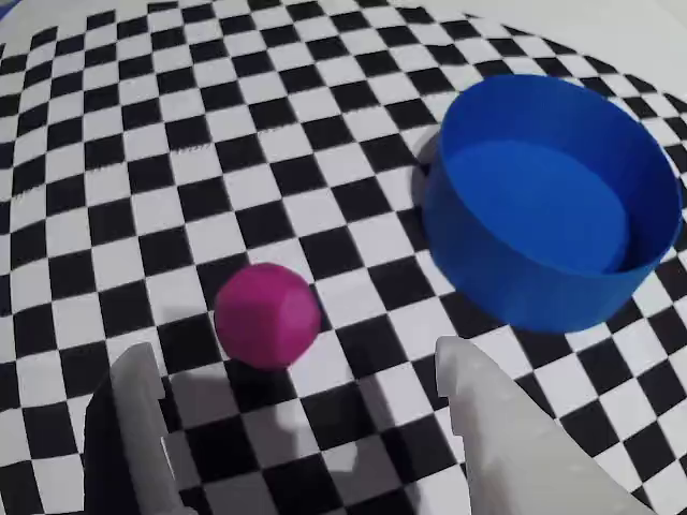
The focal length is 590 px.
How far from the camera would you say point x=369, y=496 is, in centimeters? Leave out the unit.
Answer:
17.1
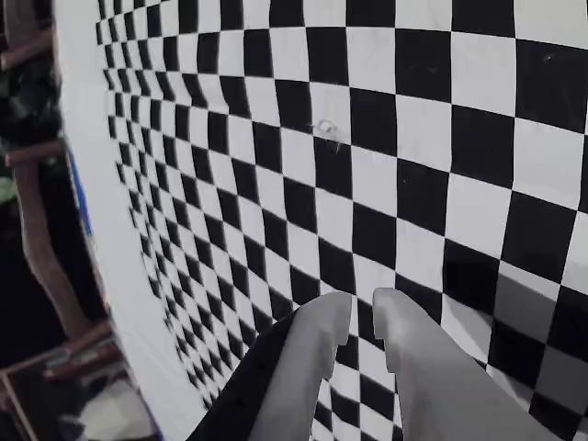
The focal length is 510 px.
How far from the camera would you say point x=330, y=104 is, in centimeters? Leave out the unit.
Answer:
16.9
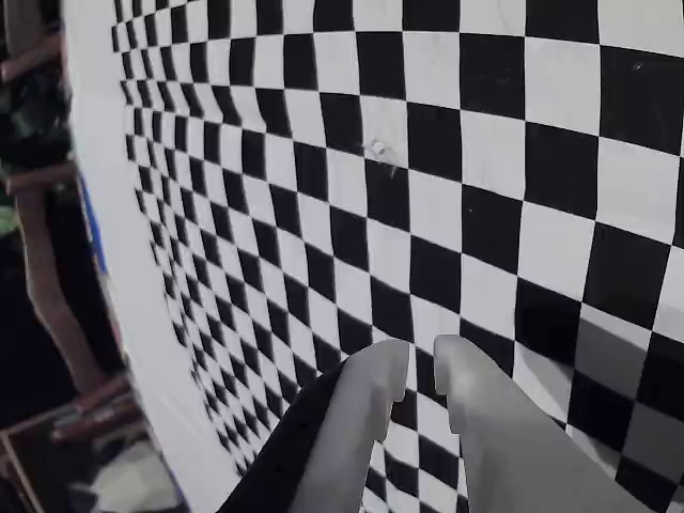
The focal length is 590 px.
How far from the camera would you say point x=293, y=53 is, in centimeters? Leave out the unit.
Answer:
19.0
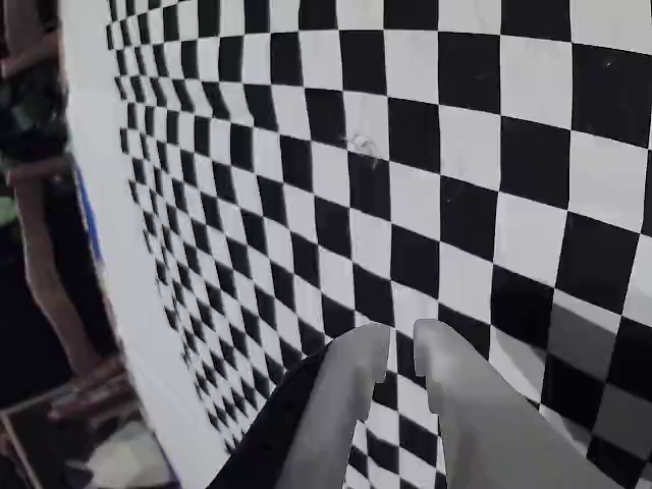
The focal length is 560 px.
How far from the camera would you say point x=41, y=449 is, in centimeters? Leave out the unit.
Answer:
107.8
